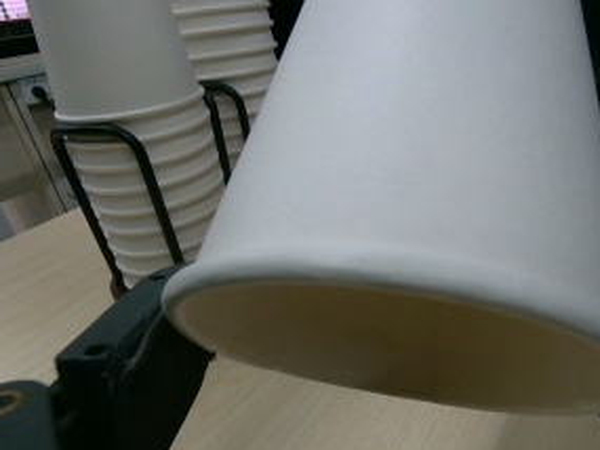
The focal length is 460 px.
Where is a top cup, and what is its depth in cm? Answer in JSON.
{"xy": [114, 55], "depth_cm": 23.8}
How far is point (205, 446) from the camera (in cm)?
21.6
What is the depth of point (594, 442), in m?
0.196
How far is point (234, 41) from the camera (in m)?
0.311
